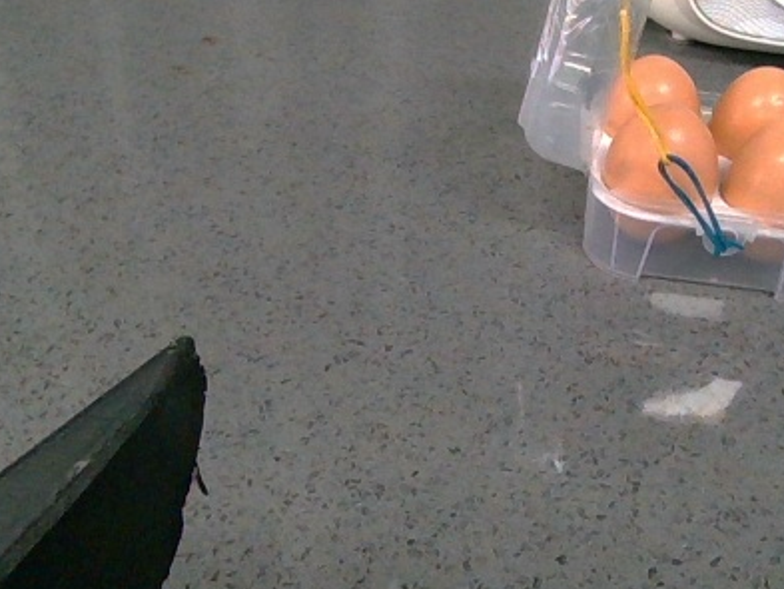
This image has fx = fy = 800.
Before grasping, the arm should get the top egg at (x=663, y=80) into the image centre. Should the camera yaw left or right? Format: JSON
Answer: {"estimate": "right"}
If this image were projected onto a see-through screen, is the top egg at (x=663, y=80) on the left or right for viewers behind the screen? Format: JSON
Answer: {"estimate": "left"}
